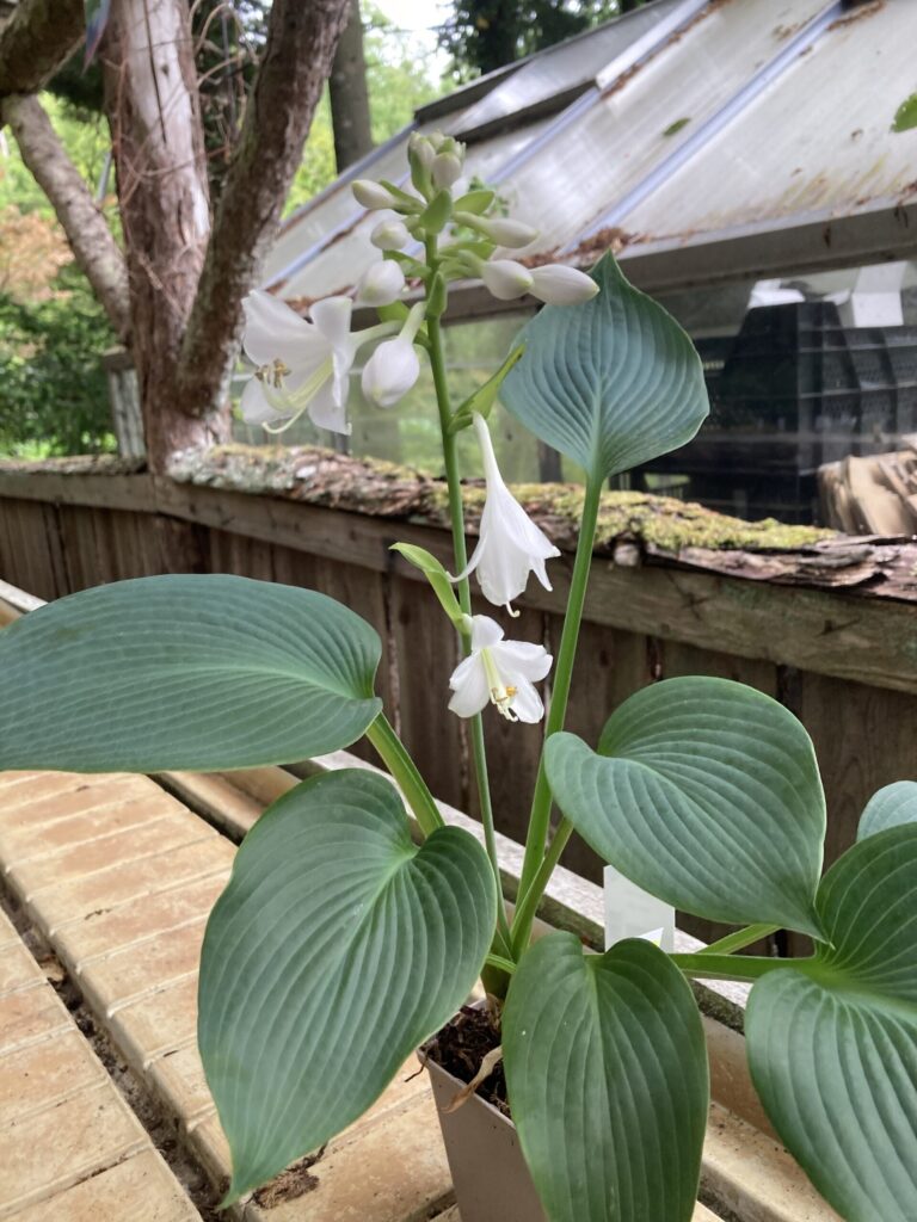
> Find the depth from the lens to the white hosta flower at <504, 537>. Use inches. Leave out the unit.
17.6
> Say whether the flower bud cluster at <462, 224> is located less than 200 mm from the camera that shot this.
no
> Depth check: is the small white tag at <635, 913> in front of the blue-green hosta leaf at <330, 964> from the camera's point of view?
no
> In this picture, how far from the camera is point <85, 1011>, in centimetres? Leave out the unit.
69.8
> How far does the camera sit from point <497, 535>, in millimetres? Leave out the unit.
447
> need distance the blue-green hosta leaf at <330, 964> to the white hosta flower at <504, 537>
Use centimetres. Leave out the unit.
15.6
